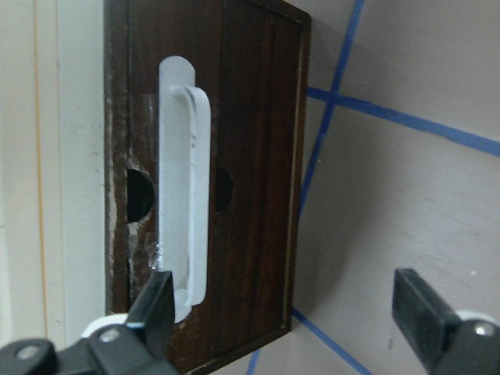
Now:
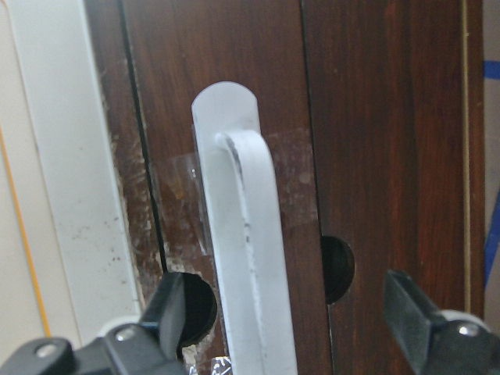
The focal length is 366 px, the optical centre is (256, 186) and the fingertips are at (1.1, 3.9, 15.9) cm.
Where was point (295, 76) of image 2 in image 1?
[215, 65]
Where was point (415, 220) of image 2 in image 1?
[267, 170]
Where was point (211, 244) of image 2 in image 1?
[157, 156]
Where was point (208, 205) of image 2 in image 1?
[161, 130]
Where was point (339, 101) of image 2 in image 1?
[235, 87]
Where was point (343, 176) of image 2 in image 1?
[233, 132]
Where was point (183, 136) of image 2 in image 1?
[151, 82]
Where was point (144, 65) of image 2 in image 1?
[136, 32]
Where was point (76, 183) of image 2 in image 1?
[80, 95]
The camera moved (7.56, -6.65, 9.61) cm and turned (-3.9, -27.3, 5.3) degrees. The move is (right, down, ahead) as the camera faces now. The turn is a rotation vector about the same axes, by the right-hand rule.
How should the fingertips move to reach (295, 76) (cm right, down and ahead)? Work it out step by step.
Match in image 1: (215, 65)
Lens distortion: small
With the camera's turn undone = (215, 65) rotated by (3.9, 27.3, -5.3) degrees = (383, 25)
Disparity in x = 383 − 295 = 88 px
Pixels from centre = 383 − 256 = 127 px
Depth = (focal length × move right − pixels from centre × move ahead) / disparity = (366 × 7.56 − 127 × 9.61) / 88 = (2766.96 − 1220.47) / 88 = 1546.49 / 88 = 17.6 cm
Right of the camera = (x − centre x) × depth / focal length = (295 − 256) × 17.6 / 366 = 1.9 cm
Down from the camera = (y − centre y) × depth / focal length = (76 − 186) × 17.6 / 366 = -5.3 cm
From the fingertips = (right, down, depth) − fingertips = (1.9, -5.3, 17.6) − (1.1, 3.9, 15.9) = (0.8, -9.2, 1.7) cm
Would the fingertips close on that exact spot? no
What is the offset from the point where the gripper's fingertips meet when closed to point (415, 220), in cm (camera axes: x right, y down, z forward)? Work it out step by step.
Match in image 1: (267, 170)
Lens distortion: small
With the camera's turn undone = (267, 170) rotated by (3.9, 27.3, -5.3) degrees = (456, 130)
Disparity in y = 130 − 220 = -90 px
Pixels from centre = 130 − 186 = -56 px
Depth = (focal length × move down − pixels from centre × move ahead) / disparity = (366 × (-6.65) − (-56) × 9.61) / (-90) = (-2433.9 − (-538.16)) / (-90) = -1895.74 / (-90) = 21.1 cm
Right of the camera = (x − centre x) × depth / focal length = (415 − 256) × 21.1 / 366 = 9.2 cm
Down from the camera = (y − centre y) × depth / focal length = (220 − 186) × 21.1 / 366 = 2.0 cm
From the fingertips = (right, down, depth) − fingertips = (9.2, 2.0, 21.1) − (1.1, 3.9, 15.9) = (8.1, -1.9, 5.2) cm
Would the fingertips close on that exact spot? no
